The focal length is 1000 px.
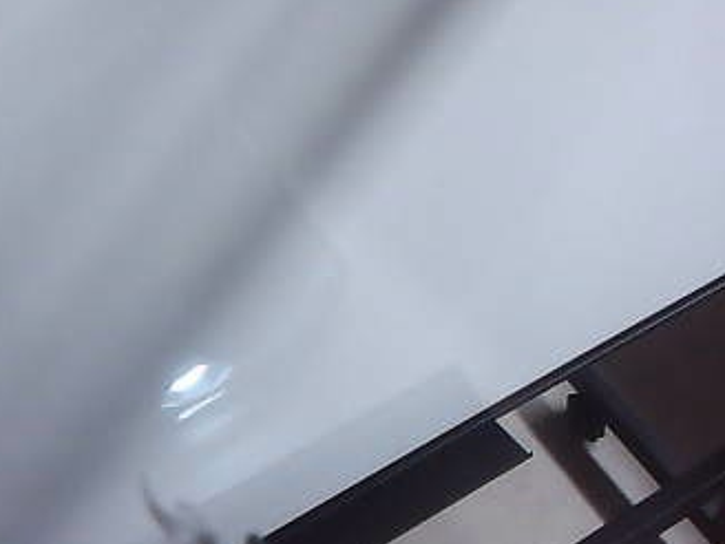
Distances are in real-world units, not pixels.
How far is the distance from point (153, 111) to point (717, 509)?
3.301ft

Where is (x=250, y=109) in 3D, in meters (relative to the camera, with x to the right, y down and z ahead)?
(-0.039, -0.057, 0.349)

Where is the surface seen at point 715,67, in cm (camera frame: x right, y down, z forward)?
(17.0, -9.9, 48.6)

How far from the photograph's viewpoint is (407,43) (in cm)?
36.7

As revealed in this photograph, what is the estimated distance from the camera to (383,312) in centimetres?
47.9

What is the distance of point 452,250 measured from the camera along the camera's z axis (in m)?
0.475

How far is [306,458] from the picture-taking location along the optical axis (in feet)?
1.743

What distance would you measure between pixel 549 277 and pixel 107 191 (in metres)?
0.275

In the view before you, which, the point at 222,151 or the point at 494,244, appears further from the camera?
the point at 494,244

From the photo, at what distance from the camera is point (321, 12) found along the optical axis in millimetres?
335

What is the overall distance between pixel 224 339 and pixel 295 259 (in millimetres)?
47

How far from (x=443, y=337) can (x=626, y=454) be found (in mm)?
885

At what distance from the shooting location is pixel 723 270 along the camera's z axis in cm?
64.9

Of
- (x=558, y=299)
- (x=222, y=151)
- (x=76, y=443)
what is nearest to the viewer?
(x=222, y=151)

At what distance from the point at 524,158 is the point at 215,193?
0.514 ft

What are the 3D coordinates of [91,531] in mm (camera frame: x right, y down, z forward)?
(-125, 119, 474)

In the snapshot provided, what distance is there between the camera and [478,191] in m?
0.454

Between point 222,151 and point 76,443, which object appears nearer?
point 222,151

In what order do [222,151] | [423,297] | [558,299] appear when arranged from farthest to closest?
[558,299] > [423,297] > [222,151]

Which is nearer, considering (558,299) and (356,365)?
(356,365)

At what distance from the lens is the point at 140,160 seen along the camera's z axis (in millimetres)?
338

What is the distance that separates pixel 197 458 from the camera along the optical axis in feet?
1.575
